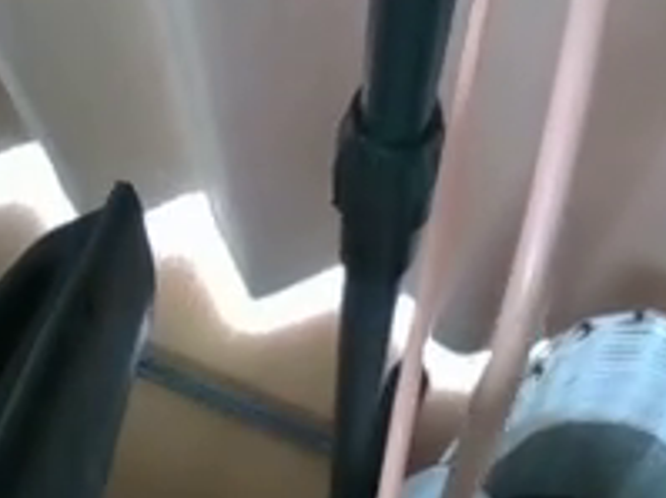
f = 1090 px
Of point (229, 325) and point (614, 496), the one with the larger depth is point (229, 325).
Comparing how far point (292, 416) and point (570, 489) are from the camera, the nearer is point (570, 489).
Comparing how far point (550, 456) and point (272, 315) are from the camera, the nearer is point (550, 456).
